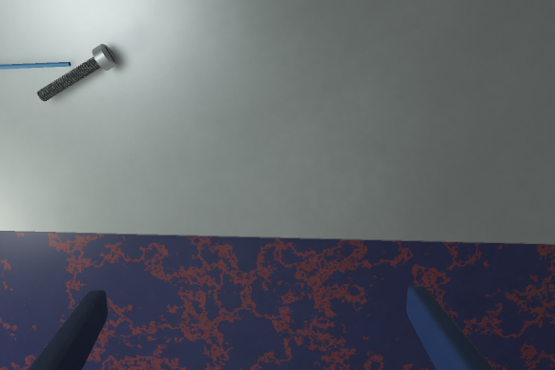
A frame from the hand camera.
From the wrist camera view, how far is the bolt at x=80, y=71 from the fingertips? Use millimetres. 273 mm
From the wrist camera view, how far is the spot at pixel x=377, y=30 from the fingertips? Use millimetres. 268 mm
